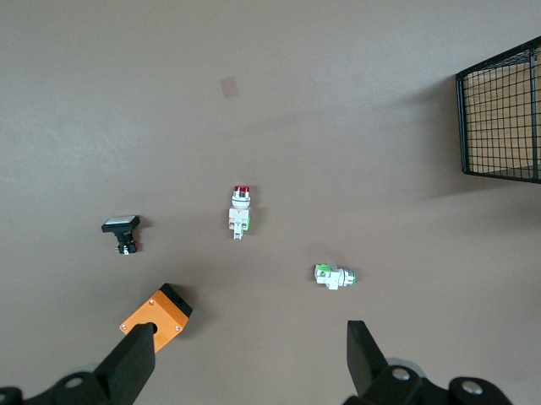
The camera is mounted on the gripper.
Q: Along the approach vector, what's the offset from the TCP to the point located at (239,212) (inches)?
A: About 13.7 inches
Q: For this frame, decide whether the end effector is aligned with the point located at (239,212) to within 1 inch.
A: No
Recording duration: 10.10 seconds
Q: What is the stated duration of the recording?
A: 10.10 seconds
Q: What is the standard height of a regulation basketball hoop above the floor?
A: A regulation basketball hoop stands 10 feet, or about 3.05 metres, above the floor.
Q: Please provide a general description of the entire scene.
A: Several small objects, including two mostly white connector-like parts and a small black part, are spread across a plain greyish surface. A black wire basket is partly visible on the right, and dark gripper fingers extend into the lower part of the view. An orange and black block lies near the left finger.
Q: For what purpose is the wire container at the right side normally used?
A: Holding or storing items
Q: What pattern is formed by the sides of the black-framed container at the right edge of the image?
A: A grid of wire mesh
